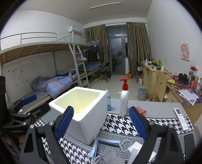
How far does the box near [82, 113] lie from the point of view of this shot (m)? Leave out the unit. 0.195
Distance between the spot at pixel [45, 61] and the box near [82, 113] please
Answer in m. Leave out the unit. 2.527
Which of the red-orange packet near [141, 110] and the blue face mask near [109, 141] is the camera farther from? red-orange packet
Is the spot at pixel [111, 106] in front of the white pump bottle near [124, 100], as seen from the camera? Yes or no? no
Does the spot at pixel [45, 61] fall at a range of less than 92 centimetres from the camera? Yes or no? no
